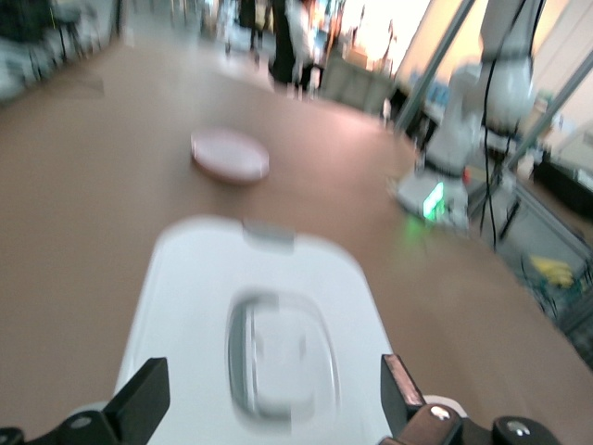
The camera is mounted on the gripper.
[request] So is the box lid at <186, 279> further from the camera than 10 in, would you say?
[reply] yes
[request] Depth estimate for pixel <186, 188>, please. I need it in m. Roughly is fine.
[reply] roughly 0.72 m
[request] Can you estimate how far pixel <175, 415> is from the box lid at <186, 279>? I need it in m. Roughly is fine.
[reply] roughly 0.12 m
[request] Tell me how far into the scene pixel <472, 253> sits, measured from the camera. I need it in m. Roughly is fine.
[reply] roughly 0.94 m
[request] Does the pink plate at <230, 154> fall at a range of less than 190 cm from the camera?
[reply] yes
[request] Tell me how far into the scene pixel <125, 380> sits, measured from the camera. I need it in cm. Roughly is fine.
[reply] roughly 25 cm
